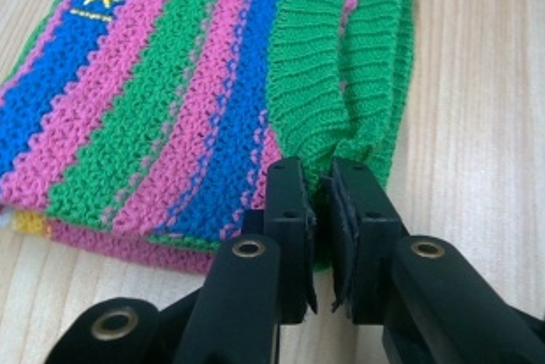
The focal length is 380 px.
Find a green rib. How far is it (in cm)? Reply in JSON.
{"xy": [327, 118], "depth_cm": 10.2}
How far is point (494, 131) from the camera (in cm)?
11.7
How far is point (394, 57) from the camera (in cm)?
12.7
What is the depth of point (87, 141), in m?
0.11
